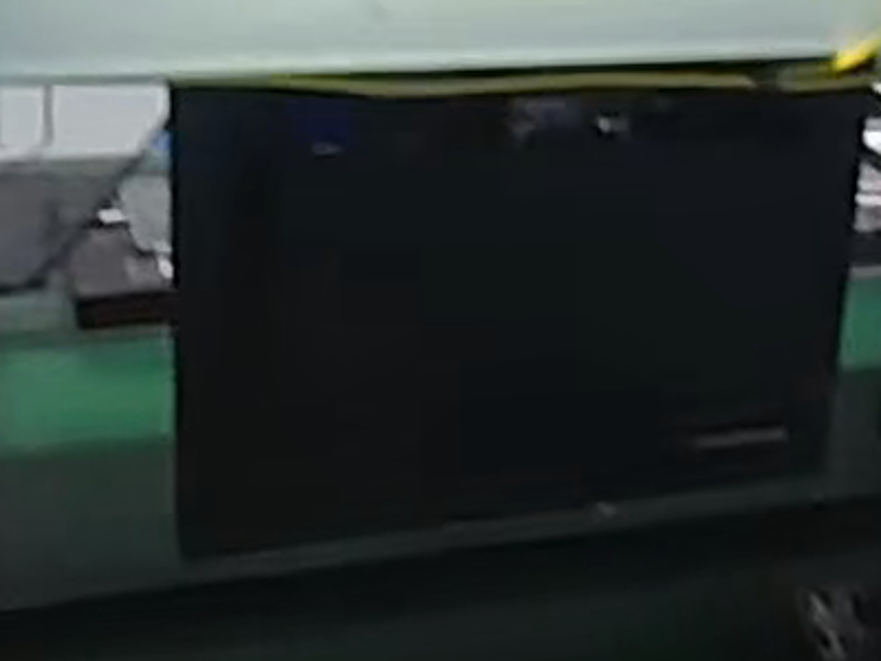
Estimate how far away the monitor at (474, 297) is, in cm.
76.6
